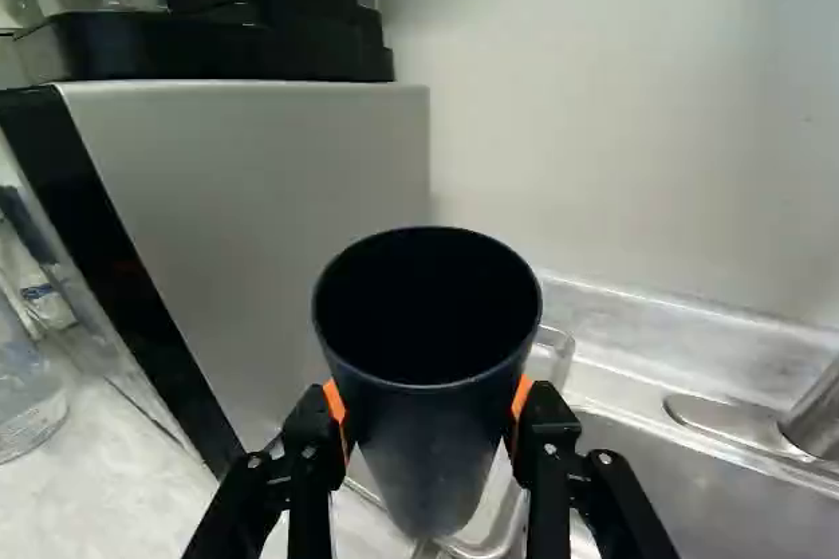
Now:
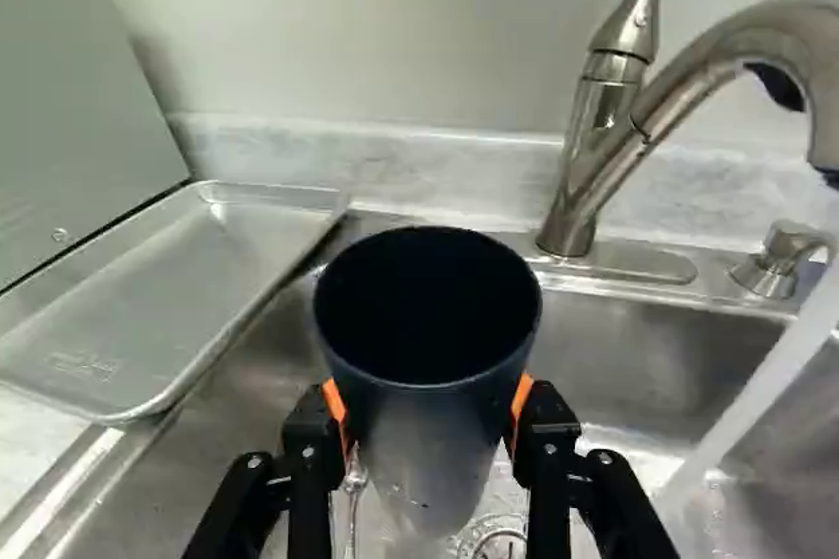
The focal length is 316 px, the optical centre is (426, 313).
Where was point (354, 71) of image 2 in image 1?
[601, 243]
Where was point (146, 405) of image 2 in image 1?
[498, 547]
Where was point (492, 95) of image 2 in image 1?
[737, 282]
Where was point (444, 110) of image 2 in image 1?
[681, 284]
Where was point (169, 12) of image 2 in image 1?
[454, 181]
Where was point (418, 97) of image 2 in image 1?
[658, 270]
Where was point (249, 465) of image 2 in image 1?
on the gripper
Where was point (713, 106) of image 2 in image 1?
out of view
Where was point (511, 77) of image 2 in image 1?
[762, 272]
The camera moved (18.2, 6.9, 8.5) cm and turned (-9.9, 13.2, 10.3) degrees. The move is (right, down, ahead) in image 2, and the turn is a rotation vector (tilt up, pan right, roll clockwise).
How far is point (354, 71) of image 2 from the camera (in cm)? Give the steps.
In image 1: (601, 243)
Lens distortion: small
Corrected for the turn = (601, 243) rotated by (9.9, -13.2, -10.3) degrees = (504, 169)
Disparity in x = 504 - 354 = 150 px
Pixels from centre = 504 - 426 = 78 px
Depth = (focal length · move right - pixels from centre · move ahead) / disparity = (316 · 18.2 - 78 · 8.5) / 150 = (5751.2 - 663) / 150 = 5088.2 / 150 = 33.9 cm
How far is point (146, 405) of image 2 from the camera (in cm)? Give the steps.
In image 1: (498, 547)
Lens distortion: small
Corrected for the turn = (498, 547) rotated by (9.9, -13.2, -10.3) degrees = (452, 457)
Disparity in x = 452 - 146 = 306 px
Pixels from centre = 452 - 426 = 26 px
Depth = (focal length · move right - pixels from centre · move ahead) / disparity = (316 · 18.2 - 26 · 8.5) / 306 = (5751.2 - 221) / 306 = 5530.2 / 306 = 18.1 cm
